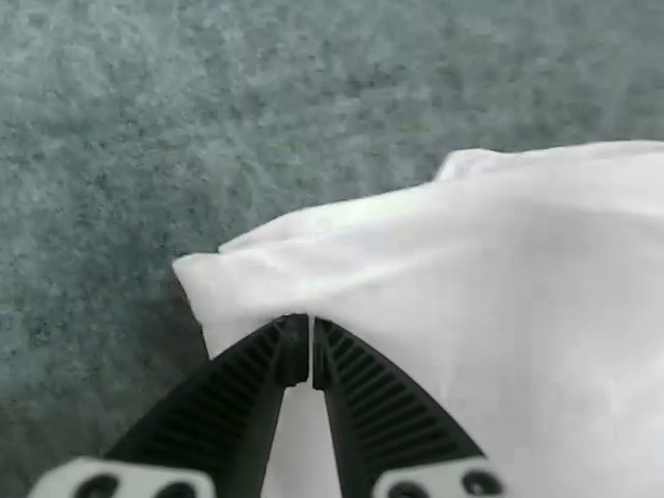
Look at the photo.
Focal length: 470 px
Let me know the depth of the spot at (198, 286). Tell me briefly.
I'd say 0.139 meters.
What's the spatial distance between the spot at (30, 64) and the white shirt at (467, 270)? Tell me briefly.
Close to 0.138 meters.
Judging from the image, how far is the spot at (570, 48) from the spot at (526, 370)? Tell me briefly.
Approximately 0.101 meters.
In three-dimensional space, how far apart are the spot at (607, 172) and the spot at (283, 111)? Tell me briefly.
Straight line: 0.101 meters.
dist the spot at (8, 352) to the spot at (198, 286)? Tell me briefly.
The distance is about 0.063 meters.
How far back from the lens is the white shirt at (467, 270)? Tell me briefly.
Roughly 0.146 meters.
